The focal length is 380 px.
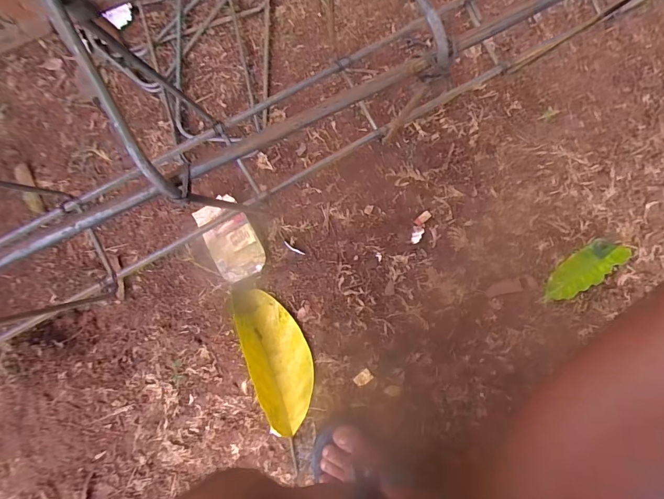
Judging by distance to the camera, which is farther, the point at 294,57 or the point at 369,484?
the point at 294,57

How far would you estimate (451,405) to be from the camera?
48.9 cm

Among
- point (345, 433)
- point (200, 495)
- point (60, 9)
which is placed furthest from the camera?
point (345, 433)

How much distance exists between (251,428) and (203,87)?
45.9 cm

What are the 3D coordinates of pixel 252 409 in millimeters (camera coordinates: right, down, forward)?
(-104, 209, 492)

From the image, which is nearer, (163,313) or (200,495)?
(200,495)

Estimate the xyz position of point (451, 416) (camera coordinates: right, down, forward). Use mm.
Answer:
(154, 216, 488)

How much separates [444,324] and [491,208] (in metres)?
0.163

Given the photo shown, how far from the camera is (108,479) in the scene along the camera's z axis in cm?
51.6

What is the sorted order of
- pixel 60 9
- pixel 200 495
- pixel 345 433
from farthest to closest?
1. pixel 345 433
2. pixel 200 495
3. pixel 60 9

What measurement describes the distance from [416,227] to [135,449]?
478 mm

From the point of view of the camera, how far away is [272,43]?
1.664 ft

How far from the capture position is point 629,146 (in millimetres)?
489

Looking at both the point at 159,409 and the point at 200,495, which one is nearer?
the point at 200,495

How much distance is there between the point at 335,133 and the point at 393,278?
20.6 centimetres

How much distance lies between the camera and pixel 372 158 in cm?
49.9

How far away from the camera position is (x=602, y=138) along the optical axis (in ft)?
1.607

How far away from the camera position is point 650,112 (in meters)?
0.489

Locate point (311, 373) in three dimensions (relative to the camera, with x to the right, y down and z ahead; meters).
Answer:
(-0.026, 0.161, 0.487)

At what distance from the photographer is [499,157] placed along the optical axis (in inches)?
19.34

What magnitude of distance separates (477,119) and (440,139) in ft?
0.185

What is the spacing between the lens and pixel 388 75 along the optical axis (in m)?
0.199

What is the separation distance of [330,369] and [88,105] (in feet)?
1.573
